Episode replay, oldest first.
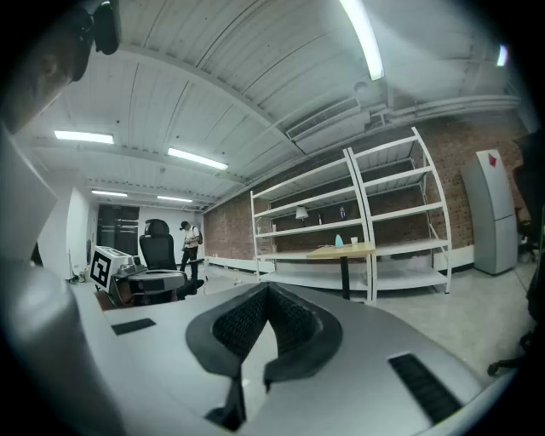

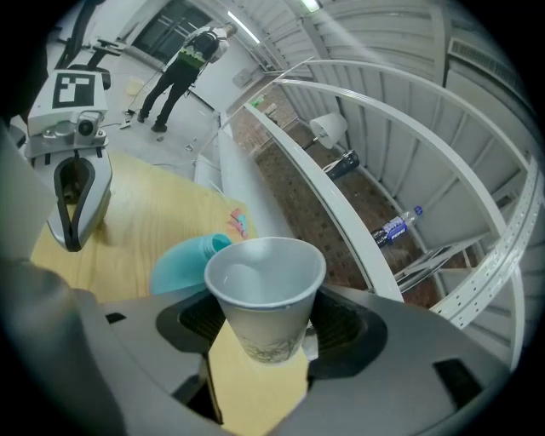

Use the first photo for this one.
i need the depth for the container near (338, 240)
approximately 4.1 feet
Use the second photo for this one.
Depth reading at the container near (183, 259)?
approximately 0.3 feet
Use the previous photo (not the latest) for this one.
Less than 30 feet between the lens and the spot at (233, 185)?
yes
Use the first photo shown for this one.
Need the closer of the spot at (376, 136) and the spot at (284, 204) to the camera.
the spot at (376, 136)
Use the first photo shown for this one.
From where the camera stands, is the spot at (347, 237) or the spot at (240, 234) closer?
the spot at (347, 237)
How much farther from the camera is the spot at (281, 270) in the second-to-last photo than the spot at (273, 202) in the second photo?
5.6 feet
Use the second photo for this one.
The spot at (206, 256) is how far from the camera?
approximately 0.3 feet
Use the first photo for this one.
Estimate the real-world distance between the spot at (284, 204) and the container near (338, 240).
approximately 6.0 feet
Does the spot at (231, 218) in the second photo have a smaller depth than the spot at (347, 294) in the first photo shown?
yes
